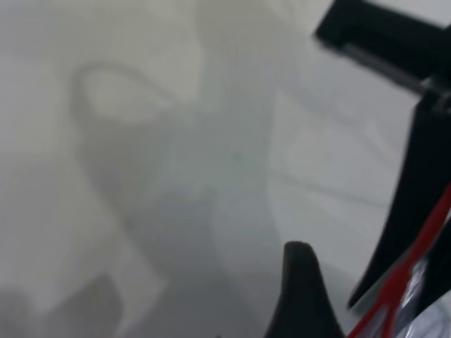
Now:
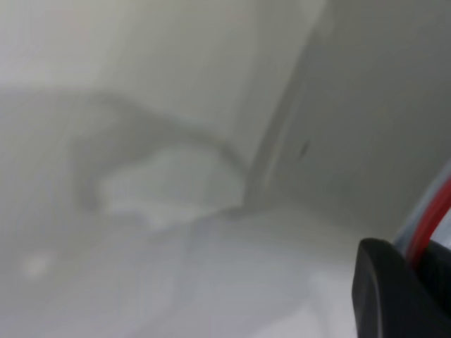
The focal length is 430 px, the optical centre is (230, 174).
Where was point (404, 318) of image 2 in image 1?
on the gripper
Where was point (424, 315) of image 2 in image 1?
on the gripper
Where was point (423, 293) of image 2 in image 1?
on the gripper
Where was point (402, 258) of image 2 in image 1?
on the gripper
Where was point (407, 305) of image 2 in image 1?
on the gripper
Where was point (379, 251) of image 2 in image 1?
on the gripper
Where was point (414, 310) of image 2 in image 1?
on the gripper
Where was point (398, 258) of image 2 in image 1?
on the gripper
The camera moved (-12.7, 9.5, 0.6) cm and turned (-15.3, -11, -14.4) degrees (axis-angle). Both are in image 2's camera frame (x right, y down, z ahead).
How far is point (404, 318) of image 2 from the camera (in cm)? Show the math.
In image 1: it moves with the camera, so can't triangulate
Depth ≈ 8.7 cm
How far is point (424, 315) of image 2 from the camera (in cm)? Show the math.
In image 1: it moves with the camera, so can't triangulate
Depth ≈ 8.8 cm
